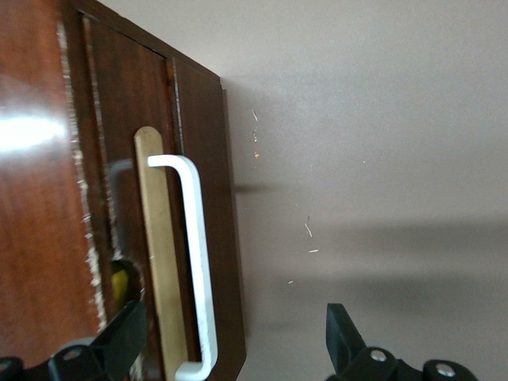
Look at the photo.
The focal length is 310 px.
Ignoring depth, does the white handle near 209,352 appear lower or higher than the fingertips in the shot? lower
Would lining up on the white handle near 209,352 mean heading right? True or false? false
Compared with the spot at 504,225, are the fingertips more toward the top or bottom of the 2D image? bottom
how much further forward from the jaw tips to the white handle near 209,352 4.2 centimeters
